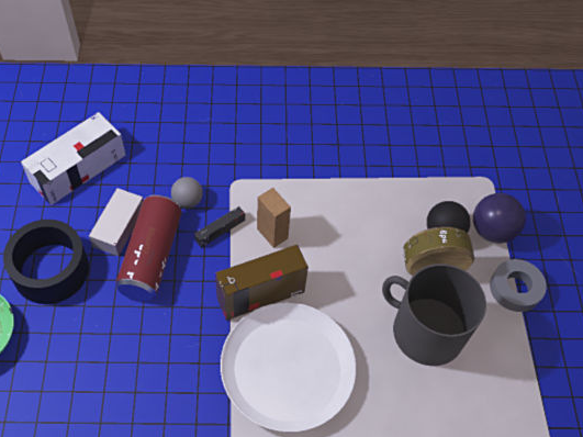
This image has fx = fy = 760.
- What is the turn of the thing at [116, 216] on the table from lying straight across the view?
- 70 deg
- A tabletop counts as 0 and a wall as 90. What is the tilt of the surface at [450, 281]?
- 89 deg
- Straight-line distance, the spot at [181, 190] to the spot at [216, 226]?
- 0.068 metres
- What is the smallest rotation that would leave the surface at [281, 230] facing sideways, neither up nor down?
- 0 deg
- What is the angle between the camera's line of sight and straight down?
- 32 deg
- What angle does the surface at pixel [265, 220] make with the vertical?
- 0 deg
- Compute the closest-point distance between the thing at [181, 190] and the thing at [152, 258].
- 0.006 metres
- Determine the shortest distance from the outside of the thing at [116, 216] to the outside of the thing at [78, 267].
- 0.012 metres
